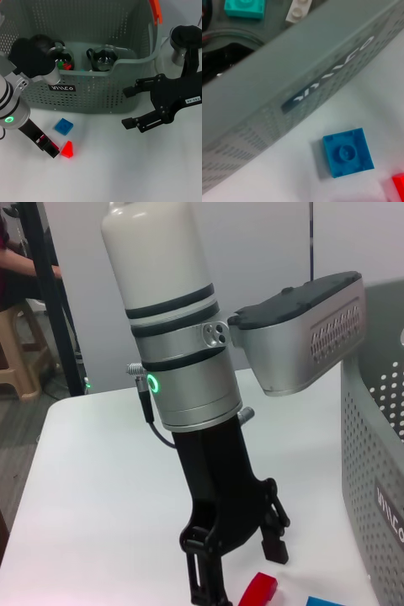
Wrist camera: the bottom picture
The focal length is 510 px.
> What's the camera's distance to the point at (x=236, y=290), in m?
Maybe 0.812 m.
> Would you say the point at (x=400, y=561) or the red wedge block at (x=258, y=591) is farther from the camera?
My answer is the red wedge block at (x=258, y=591).
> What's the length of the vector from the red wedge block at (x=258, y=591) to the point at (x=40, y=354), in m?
Roughly 2.312 m in a straight line.
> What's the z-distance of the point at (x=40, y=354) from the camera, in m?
2.507 m from the camera.
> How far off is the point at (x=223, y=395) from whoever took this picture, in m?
It's about 0.318 m away.
